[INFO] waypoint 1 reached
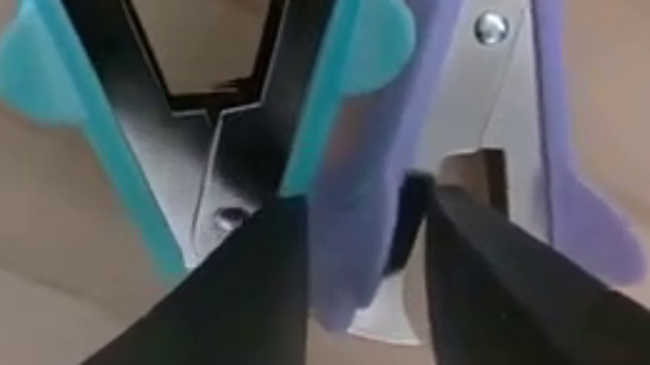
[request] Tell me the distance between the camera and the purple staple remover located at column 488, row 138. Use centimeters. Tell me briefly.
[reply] About 11 centimeters.
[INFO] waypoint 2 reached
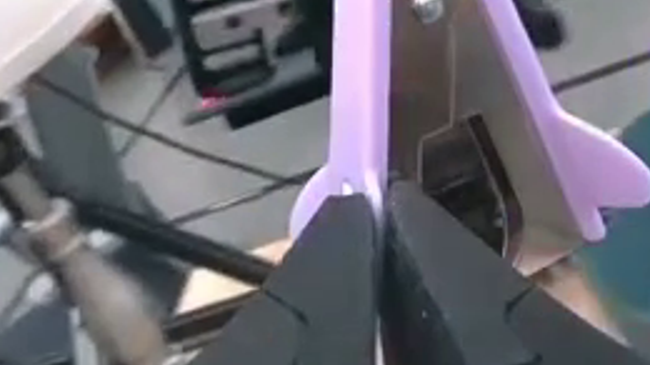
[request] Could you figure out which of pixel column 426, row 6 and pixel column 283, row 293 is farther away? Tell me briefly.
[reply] It's pixel column 426, row 6.
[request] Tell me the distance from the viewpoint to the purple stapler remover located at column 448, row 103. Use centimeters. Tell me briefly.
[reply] I'd estimate 11 centimeters.
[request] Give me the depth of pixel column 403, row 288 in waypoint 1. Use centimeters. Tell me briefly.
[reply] Looks like 11 centimeters.
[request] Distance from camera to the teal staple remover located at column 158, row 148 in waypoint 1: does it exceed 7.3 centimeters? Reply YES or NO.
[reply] YES.
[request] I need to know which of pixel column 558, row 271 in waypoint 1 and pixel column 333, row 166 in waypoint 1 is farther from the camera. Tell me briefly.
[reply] Pixel column 333, row 166 in waypoint 1 lies farther out.
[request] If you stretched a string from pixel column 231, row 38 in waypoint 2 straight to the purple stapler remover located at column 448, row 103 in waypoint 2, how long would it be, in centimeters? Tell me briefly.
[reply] approx 20 centimeters
